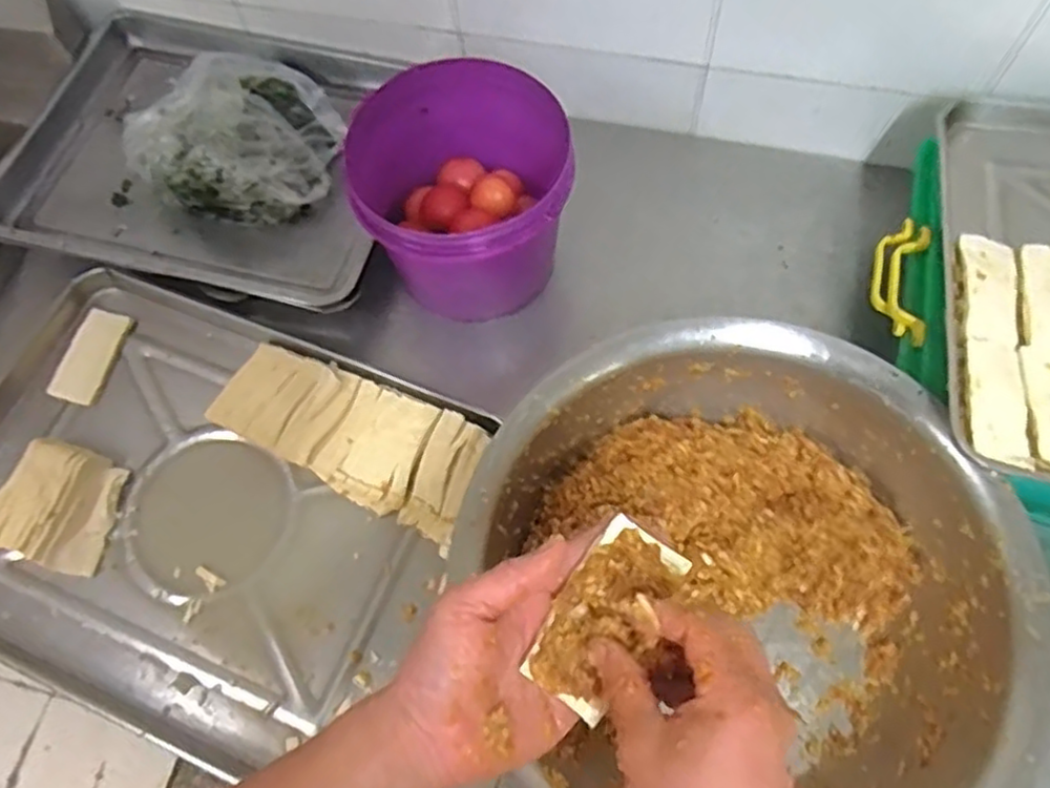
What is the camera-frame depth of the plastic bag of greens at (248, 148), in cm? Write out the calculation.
Edges: (122, 135), (345, 134)
Real span parallel to the image plane ≈ 27.2 cm
Apparent span = sqrt((345 - 122)^2 + (135 - 134)^2) = 223 px
Focal length ≈ 730 px
Depth = focal length * real span / apparent span = 730 * 27.2 / 223 = 89.0 cm
